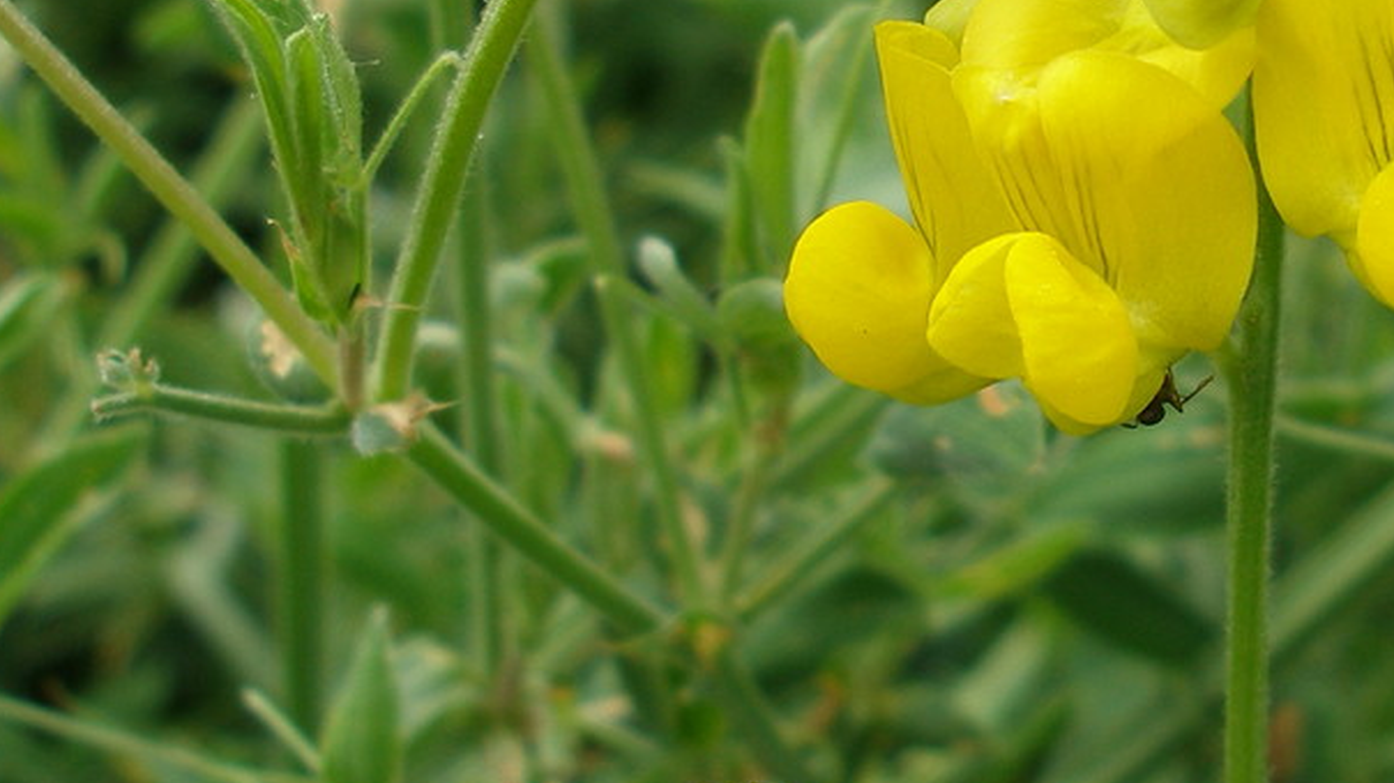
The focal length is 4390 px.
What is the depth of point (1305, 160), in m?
0.180
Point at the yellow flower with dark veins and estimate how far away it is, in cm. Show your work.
Location: (1033, 215)
Edges: (832, 374), (1194, 86)
Apparent size = √((1194 - 832)² + (374 - 86)²) = 463 px
Actual size ≈ 1.9 cm
Distance from the camera = focal length × actual size / apparent size = 4390 × 1.9 / 463 = 18.0 cm
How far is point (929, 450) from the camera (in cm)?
22.0
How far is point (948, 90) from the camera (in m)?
0.182
